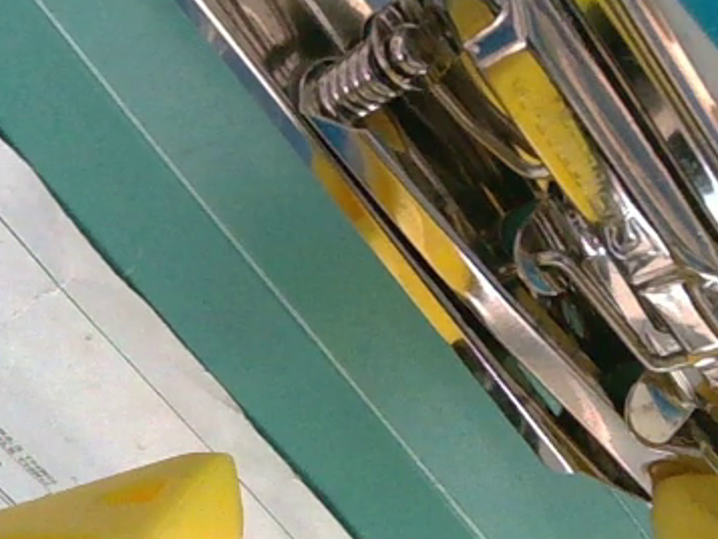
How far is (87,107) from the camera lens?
0.094m

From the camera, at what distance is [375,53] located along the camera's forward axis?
0.070m

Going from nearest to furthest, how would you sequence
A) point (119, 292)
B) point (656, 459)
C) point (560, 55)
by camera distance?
point (560, 55), point (656, 459), point (119, 292)

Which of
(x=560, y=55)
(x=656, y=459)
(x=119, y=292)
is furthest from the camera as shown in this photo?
(x=119, y=292)

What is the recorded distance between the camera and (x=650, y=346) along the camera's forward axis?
78mm

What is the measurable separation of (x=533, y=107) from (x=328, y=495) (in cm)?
6.9

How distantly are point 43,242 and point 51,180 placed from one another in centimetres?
1.1

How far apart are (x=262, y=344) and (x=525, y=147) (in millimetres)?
47

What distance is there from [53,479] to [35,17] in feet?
0.274

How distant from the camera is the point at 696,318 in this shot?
0.074 meters

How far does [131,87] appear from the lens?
0.294 ft

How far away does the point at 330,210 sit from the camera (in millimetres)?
88

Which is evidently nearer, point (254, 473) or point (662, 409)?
point (662, 409)

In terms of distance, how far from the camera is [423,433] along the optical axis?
0.101 meters

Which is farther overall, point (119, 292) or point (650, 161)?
point (119, 292)

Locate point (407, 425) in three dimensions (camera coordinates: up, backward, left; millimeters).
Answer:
(-19, -101, -6)

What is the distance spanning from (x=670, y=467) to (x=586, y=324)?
2.1 centimetres

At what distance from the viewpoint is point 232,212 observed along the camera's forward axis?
0.093 m

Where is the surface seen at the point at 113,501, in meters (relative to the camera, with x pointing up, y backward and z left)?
(-0.023, -0.083, 0.024)

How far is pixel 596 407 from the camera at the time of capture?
84 millimetres

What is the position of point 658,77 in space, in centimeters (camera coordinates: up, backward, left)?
(1.6, -6.3, -2.5)

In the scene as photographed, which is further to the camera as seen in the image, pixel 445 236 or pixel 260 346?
pixel 260 346
